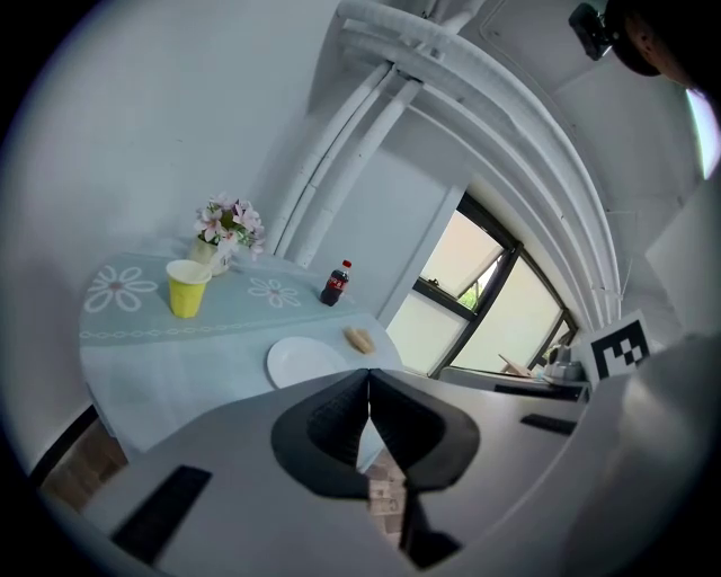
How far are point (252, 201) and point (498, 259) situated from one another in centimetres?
214.1

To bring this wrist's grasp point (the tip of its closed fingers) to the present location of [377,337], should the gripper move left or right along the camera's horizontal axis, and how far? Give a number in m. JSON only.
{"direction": "right", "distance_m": 0.042}

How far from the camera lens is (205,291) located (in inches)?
11.19

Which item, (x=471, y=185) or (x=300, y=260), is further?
(x=471, y=185)

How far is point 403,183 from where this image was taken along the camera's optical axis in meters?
0.92

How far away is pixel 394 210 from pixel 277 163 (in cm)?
73.6

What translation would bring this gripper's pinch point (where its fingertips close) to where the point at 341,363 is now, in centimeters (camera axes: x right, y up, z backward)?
(-4.9, -9.7, -21.4)

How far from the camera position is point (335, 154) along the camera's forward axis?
68.6 cm

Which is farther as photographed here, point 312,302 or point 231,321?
point 312,302

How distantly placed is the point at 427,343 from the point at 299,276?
56.14 inches

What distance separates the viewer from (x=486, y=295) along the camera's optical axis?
1472mm

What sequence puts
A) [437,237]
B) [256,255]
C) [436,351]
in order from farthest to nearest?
[436,351] > [437,237] > [256,255]

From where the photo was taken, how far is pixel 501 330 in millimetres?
1588

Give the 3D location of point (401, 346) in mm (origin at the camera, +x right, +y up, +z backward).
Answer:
(379, -564, -1583)

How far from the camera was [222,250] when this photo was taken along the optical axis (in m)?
0.23

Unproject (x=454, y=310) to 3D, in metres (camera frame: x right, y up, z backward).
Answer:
(0.862, -0.206, -1.476)

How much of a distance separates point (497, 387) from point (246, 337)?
345mm

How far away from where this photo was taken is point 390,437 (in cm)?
8.0

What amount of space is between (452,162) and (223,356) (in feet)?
4.59

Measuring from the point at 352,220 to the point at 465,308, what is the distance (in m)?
1.30

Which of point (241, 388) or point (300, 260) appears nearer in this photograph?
point (241, 388)

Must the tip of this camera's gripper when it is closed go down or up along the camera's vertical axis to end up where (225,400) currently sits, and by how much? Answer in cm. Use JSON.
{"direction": "down", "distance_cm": 8.3}

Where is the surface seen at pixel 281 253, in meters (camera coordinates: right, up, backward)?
(-0.407, 0.178, -0.794)

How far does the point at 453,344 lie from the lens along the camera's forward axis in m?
1.60

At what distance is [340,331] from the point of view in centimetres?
45.3

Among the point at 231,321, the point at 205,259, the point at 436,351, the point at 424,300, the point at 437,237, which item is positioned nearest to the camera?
the point at 231,321

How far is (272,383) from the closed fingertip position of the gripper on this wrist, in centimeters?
19.4
